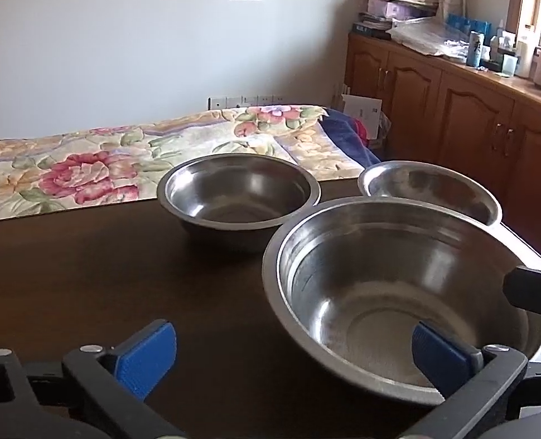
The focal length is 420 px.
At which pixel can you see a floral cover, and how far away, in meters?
[69, 172], 1.000 meters

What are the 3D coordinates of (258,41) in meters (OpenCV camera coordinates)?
(-0.069, -0.875, 1.935)

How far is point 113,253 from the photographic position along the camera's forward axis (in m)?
0.32

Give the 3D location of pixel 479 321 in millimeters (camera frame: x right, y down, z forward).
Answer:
(141, 68, 252)

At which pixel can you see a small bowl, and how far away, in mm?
(427,188), 398 mm

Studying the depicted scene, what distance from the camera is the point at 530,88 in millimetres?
1205

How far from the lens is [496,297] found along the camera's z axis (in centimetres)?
24.6

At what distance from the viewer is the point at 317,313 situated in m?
0.26

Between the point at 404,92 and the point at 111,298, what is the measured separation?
1724mm

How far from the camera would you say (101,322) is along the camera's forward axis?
25.4 centimetres

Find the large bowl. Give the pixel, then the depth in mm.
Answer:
(399, 288), 286 mm

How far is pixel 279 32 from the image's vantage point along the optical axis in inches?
76.20

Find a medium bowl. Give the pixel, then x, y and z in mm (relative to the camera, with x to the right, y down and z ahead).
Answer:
(236, 195), at (-31, -22, 386)

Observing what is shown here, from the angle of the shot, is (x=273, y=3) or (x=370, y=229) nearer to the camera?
(x=370, y=229)

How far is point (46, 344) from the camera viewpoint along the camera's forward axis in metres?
0.23

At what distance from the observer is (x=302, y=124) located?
4.265 ft

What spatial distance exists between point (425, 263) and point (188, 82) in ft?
6.11

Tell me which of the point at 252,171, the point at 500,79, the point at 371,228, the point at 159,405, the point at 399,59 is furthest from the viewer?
the point at 399,59

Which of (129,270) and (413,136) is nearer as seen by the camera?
(129,270)

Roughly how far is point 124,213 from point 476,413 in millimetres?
352

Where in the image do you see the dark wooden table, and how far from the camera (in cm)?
[14,288], 27.3 cm

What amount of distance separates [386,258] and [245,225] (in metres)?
0.10
